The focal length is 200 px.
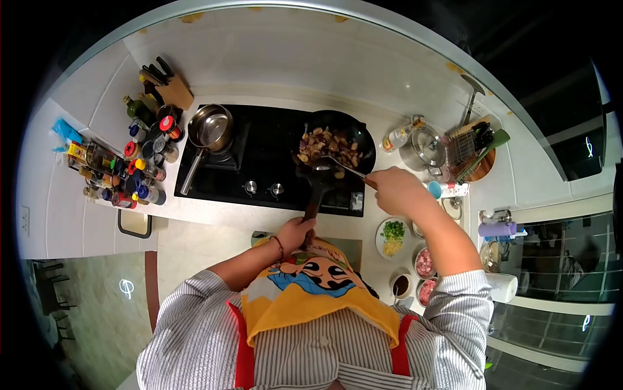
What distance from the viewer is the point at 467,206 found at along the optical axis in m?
0.924

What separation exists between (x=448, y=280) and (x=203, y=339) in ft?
1.338

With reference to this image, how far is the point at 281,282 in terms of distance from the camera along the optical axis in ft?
1.074

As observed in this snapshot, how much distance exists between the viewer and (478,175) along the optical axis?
2.530ft

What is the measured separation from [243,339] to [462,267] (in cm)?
35.3

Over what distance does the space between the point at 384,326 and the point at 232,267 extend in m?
0.322

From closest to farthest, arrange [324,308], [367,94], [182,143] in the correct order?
[324,308] < [182,143] < [367,94]

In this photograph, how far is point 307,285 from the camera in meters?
0.305

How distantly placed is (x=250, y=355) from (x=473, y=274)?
372 mm

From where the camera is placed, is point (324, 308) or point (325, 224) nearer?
point (324, 308)

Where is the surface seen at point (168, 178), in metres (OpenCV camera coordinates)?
(-0.658, -0.128, 0.656)

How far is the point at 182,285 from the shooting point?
11.94 inches

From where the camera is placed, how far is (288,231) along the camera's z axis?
1.507ft

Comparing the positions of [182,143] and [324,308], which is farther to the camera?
[182,143]

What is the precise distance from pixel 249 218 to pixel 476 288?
721 mm

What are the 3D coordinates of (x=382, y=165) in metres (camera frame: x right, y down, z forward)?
(0.273, -0.202, 0.893)

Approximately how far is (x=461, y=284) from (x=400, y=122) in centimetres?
86.1

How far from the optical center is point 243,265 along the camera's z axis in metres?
0.387

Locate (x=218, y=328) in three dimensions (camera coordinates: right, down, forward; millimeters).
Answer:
(-135, 152, 197)

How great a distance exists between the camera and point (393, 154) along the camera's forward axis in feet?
2.914

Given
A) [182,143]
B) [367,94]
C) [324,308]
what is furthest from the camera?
[367,94]

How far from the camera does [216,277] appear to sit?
0.361m
